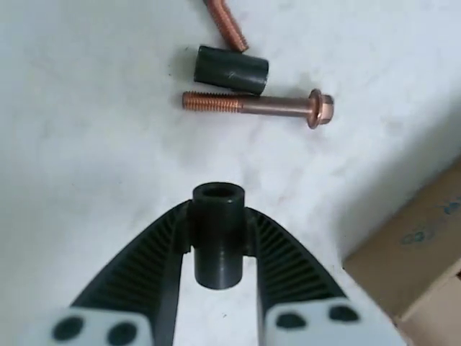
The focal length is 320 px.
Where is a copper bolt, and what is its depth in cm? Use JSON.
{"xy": [256, 105], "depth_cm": 15.7}
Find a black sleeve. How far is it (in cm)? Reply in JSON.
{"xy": [218, 246], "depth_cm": 11.9}
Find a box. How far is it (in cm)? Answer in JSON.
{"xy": [417, 267], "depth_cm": 14.9}
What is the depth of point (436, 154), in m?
0.184
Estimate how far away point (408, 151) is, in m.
0.182
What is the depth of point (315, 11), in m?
0.169
